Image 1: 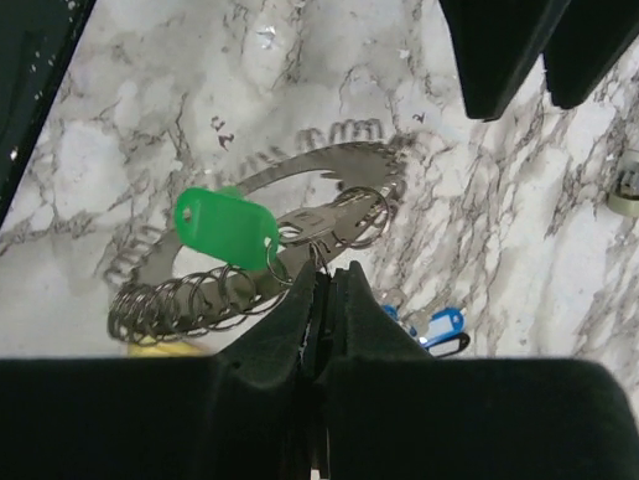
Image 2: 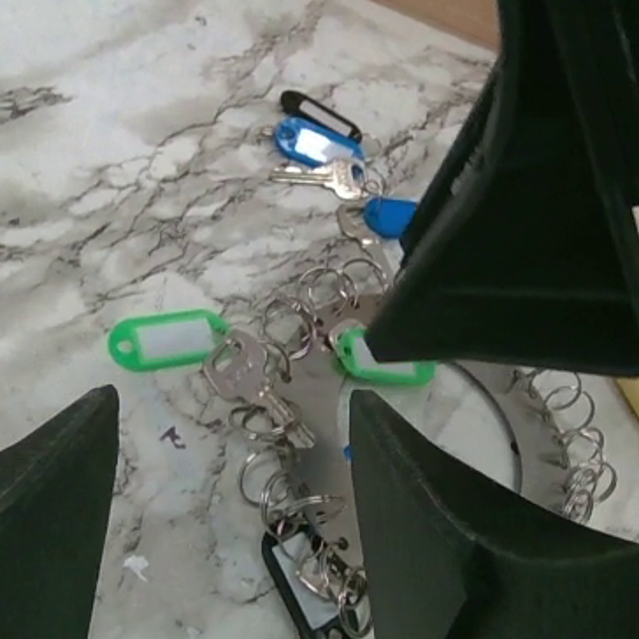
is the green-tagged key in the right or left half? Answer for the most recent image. left
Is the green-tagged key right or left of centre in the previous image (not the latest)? left
